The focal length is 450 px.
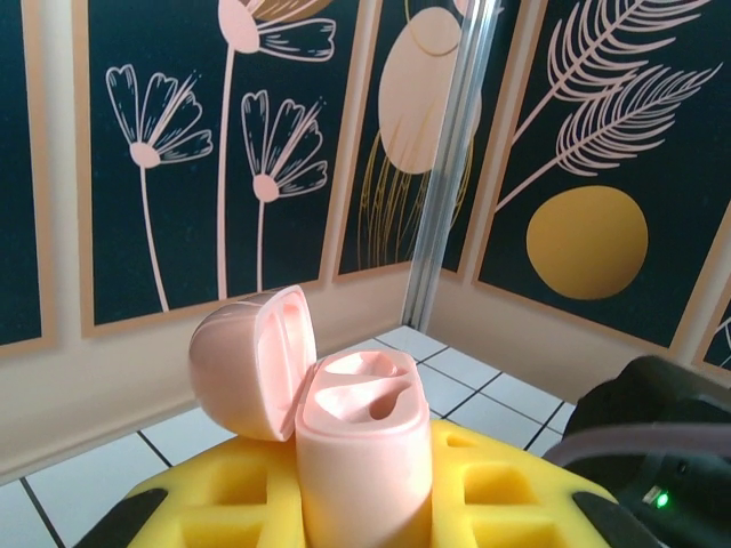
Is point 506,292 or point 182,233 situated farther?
point 506,292

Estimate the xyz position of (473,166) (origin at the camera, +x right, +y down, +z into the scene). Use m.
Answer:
(0.195, -0.195, 0.798)

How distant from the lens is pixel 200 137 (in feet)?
1.492

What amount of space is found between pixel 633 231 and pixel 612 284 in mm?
85

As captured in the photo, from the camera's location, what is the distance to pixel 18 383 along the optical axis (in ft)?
1.299

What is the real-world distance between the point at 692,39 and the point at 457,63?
12.82 inches

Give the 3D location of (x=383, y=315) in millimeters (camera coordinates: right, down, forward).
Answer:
(37, 72, 838)

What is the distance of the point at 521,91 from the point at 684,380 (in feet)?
2.163

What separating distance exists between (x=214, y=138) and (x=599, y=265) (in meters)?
0.578

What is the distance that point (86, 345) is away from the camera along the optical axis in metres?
0.432

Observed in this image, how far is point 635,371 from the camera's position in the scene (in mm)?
196

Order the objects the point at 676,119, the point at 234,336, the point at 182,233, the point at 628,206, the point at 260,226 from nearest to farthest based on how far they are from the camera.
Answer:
the point at 234,336 < the point at 182,233 < the point at 260,226 < the point at 676,119 < the point at 628,206

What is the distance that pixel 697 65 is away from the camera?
584mm

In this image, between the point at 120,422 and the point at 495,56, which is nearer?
the point at 120,422

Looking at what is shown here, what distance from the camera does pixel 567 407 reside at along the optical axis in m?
0.657

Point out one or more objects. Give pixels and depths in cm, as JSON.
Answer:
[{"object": "smooth rounded pink charging case", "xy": [363, 457], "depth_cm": 5.9}]

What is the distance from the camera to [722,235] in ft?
1.945

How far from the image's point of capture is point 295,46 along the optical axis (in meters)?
0.506
